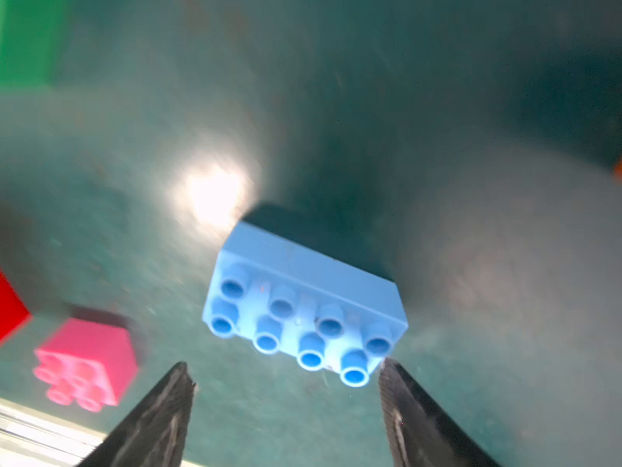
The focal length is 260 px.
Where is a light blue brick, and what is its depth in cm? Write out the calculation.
Pixel: (304, 299)
Edge pixels: (213, 271), (397, 341)
Size in the image = sqrt((397 - 213)^2 + (341 - 271)^2) = 197 px
Real size ≈ 6.5 cm
Depth = focal length * real size / size in the image = 260 * 6.5 / 197 = 8.6 cm
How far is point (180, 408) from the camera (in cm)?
8.7
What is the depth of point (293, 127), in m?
0.083
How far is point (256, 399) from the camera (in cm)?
15.0
